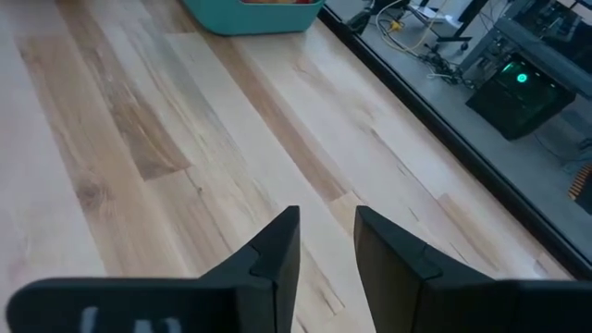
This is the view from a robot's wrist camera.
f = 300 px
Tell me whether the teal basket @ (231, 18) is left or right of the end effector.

left

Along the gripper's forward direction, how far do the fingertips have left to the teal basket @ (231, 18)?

30.3cm

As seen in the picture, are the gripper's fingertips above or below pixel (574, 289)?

above

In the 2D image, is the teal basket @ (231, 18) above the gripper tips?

yes

